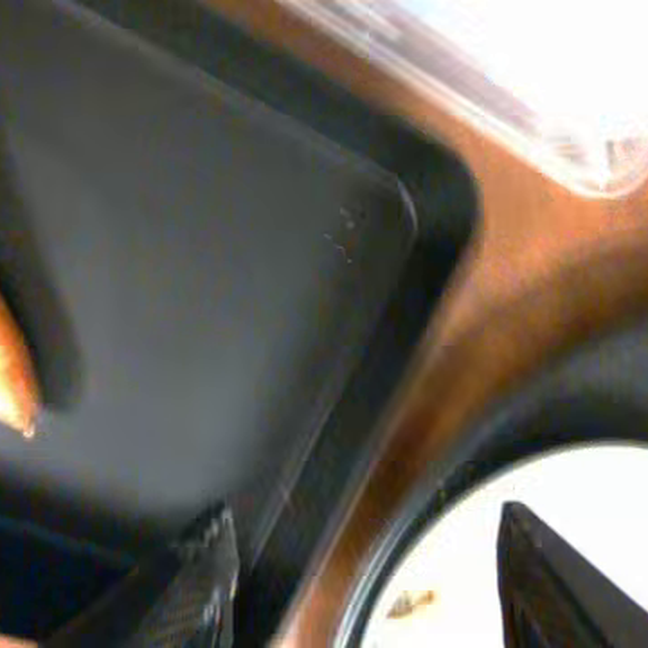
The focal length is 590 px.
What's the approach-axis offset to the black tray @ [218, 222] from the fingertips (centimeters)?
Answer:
12.6 cm
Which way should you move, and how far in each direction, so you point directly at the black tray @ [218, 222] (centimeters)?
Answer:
5.2 cm to the left, then 1.5 cm up
